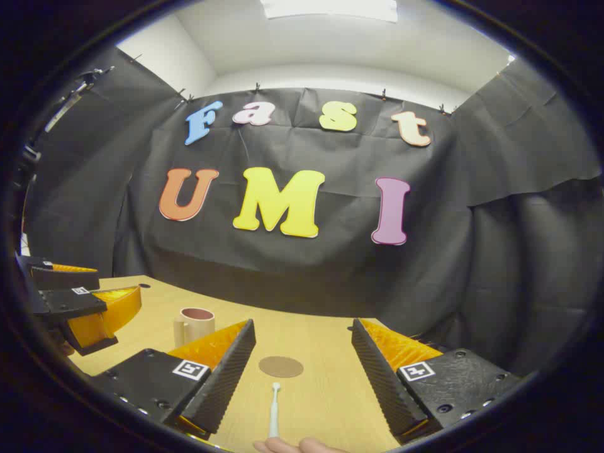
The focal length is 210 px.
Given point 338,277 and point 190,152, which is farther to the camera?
point 190,152

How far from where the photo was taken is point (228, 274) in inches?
30.60

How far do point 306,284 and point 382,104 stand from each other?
1.210 metres

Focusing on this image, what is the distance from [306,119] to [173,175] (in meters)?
0.798

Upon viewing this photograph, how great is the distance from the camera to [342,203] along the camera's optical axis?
2.623 feet

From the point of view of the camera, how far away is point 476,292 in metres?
0.569

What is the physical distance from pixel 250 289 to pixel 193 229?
15.34 inches

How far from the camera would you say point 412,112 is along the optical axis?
90.4 cm

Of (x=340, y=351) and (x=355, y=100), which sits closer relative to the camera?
(x=340, y=351)

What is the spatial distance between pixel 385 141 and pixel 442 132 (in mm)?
390

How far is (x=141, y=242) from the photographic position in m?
0.839

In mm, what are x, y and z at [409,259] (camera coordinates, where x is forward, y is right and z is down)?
(735, 434, 149)

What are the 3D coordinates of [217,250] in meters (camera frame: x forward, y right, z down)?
(0.793, -0.353, 0.109)

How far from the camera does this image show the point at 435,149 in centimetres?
79.8

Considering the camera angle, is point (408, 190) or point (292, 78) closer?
point (408, 190)

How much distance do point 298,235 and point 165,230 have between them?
659 millimetres

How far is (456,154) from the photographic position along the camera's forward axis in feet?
2.584

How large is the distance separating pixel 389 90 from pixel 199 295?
1765 millimetres

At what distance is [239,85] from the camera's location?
3.834ft

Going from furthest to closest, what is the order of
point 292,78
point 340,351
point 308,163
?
1. point 292,78
2. point 308,163
3. point 340,351

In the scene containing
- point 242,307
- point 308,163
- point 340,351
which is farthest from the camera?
point 308,163

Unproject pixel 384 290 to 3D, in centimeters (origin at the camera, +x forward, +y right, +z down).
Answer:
(73.8, 33.0, 29.1)

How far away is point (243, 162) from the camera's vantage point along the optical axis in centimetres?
90.4
